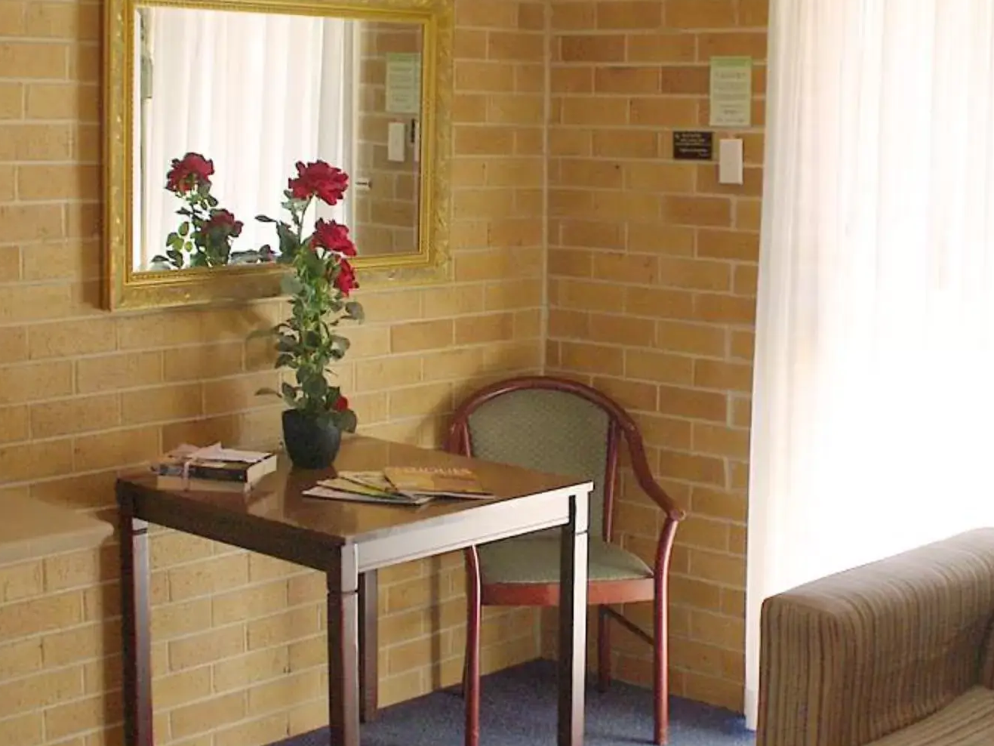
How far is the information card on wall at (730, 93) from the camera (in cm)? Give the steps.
Opposite edges: (731, 57), (729, 130)
Physical size ≈ 19.6 cm
Apparent size = sqrt((731 - 729)^2 + (130 - 57)^2) = 73 px
Focal length ≈ 1710 px
Distance from the camera = focal length * physical size / apparent size = 1710 * 19.6 / 73 = 459.1 cm
